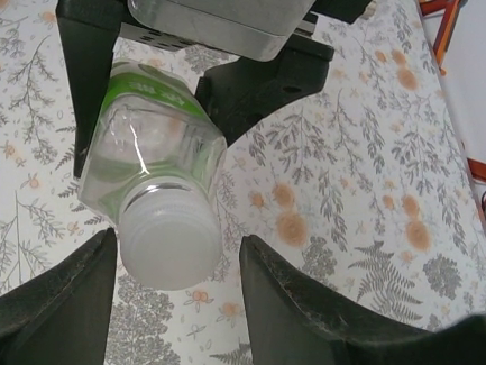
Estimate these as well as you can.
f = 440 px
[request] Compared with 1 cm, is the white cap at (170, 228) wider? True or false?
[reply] true
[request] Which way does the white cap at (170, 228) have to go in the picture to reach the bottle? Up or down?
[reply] up
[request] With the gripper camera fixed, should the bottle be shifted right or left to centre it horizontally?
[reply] right
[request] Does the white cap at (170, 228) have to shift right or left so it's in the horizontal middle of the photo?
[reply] right
